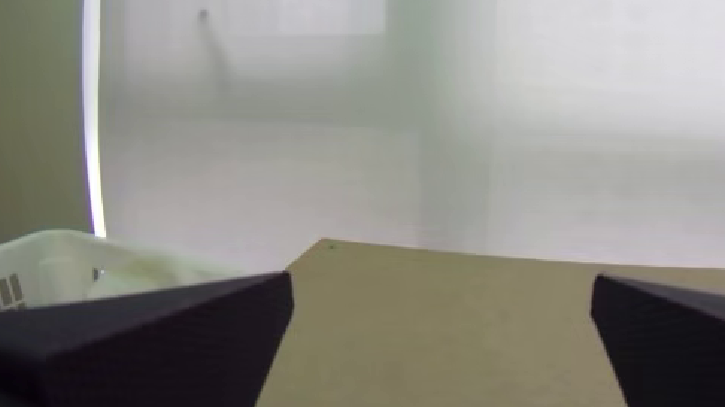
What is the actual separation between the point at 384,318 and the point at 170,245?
1.453 feet

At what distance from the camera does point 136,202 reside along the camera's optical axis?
0.75 metres

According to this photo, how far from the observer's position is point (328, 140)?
63.5cm

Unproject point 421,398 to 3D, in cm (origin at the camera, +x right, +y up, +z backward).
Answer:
(3.6, -13.0, -32.2)

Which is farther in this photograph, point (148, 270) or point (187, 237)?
point (187, 237)

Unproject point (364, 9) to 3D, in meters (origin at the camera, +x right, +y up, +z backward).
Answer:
(-0.001, 0.229, -0.580)

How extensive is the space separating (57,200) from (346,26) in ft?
2.00

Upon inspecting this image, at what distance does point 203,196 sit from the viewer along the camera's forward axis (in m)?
0.70

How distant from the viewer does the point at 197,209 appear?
71.4 cm

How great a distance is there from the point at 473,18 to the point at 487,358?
1.244ft

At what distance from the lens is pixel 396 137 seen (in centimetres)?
61.2

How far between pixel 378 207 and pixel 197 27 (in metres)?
0.34

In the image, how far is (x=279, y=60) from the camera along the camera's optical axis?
0.62 metres

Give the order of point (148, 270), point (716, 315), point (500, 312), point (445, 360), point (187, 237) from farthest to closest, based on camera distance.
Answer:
point (187, 237) → point (148, 270) → point (500, 312) → point (445, 360) → point (716, 315)

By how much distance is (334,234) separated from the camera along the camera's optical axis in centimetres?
66.6

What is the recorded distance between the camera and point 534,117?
56.2 cm

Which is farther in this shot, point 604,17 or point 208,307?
point 604,17

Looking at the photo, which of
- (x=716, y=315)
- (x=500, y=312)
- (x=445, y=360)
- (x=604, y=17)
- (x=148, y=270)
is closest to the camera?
(x=716, y=315)

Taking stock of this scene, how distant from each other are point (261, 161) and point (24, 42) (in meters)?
0.55

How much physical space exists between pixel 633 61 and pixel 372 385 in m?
0.45

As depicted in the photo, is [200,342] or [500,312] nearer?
[200,342]

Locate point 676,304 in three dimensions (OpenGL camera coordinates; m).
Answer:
(0.049, -0.017, -0.070)

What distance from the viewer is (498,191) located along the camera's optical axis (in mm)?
595
